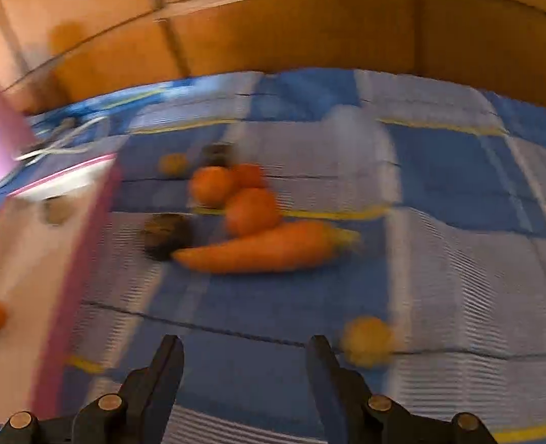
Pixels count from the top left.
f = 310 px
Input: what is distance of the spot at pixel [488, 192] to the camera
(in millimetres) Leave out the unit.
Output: 234
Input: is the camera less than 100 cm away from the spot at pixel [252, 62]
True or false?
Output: True.
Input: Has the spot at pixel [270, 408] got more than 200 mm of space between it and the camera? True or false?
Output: False.
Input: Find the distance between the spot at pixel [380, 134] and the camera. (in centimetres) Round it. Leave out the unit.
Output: 28
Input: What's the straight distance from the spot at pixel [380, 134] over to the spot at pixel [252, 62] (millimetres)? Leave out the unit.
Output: 288
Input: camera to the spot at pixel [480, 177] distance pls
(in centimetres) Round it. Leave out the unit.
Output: 25
